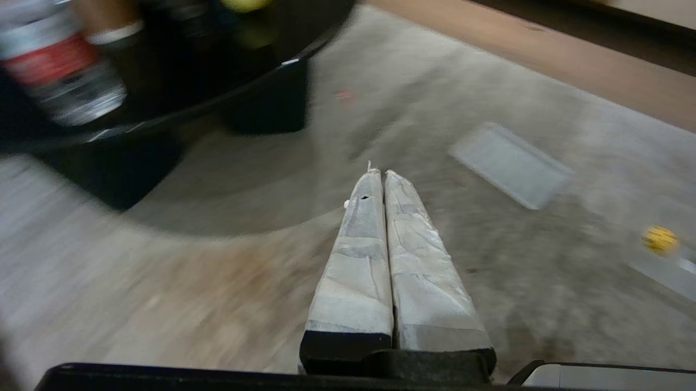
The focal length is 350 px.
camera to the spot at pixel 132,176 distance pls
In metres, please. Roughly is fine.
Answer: Around 0.84 m.
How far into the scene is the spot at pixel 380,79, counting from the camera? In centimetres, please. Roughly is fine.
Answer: That's 116 cm.
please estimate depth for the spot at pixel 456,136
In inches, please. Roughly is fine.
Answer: It's about 39 in away.
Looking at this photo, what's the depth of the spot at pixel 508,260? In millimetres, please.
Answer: That's 778 mm.
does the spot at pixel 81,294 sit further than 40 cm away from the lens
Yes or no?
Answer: Yes.
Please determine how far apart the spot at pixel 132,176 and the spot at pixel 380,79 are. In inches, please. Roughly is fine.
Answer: Just about 31 in.
